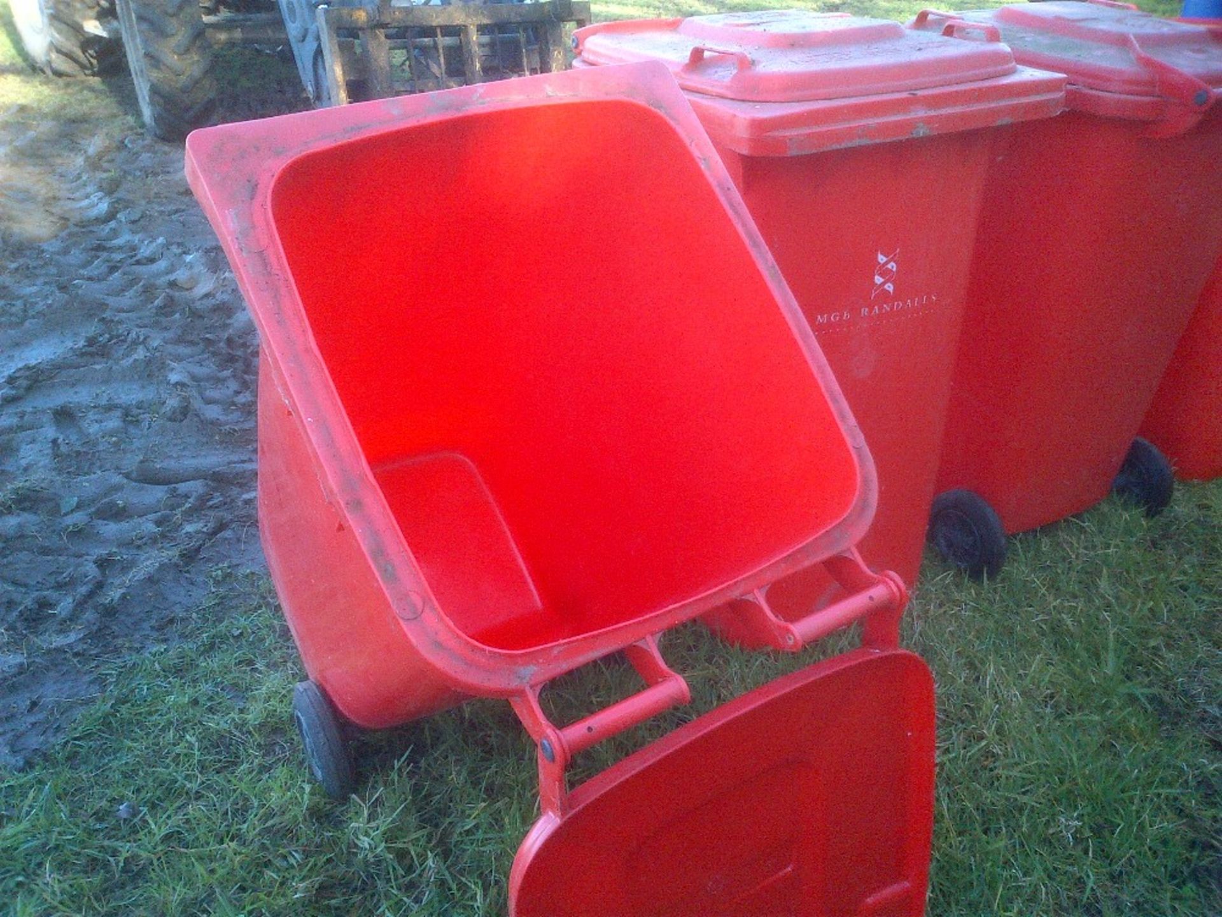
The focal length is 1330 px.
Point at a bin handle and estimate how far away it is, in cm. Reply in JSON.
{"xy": [839, 614], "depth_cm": 140.6}
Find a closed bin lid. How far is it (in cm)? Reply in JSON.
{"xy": [826, 76], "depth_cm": 171.6}
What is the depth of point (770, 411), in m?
1.66
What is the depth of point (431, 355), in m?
2.10
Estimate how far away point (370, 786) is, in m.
1.89
